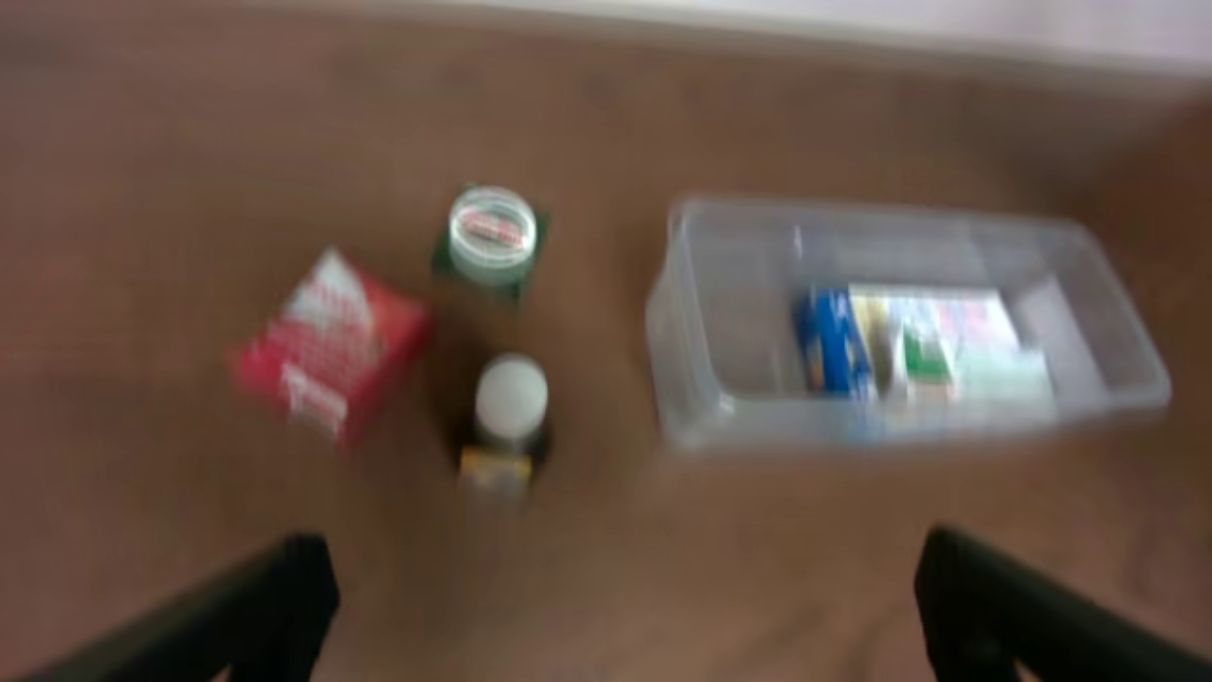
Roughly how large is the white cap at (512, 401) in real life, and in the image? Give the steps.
Actual span ≈ 3.6 cm
Opposite edges: (512, 355), (512, 438)
Apparent span = 438 − 355 = 83 px
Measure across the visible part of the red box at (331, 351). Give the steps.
Actual span ≈ 8.8 cm
Opposite edges: (285, 412), (382, 286)
Apparent span = √((382 − 285)² + (412 − 286)²) = 159 px
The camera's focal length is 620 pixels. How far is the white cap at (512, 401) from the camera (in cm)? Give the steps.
Distance = focal length × actual span ÷ apparent span = 620 × 3.6 ÷ 83 = 26.9 cm
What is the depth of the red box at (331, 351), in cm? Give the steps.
Distance = focal length × actual span ÷ apparent span = 620 × 8.8 ÷ 159 = 34.3 cm
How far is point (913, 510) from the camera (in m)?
0.410
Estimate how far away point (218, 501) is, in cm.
31.9
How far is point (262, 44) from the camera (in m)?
0.466
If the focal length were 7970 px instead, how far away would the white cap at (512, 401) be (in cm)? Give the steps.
Distance = focal length × actual span ÷ apparent span = 7970 × 3.6 ÷ 83 = 345.7 cm
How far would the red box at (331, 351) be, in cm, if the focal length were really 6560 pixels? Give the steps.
Distance = focal length × actual span ÷ apparent span = 6560 × 8.8 ÷ 159 = 363.1 cm
